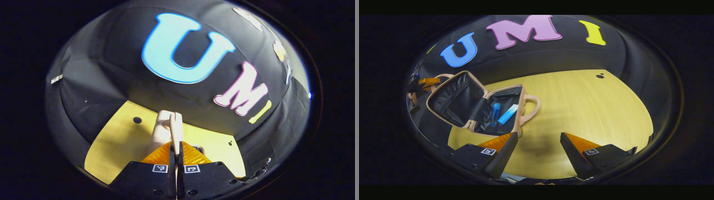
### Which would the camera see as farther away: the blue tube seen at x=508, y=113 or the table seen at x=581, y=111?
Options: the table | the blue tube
the blue tube

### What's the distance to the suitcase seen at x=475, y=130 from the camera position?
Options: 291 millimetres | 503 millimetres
291 millimetres

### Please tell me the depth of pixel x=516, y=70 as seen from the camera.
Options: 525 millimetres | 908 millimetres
525 millimetres

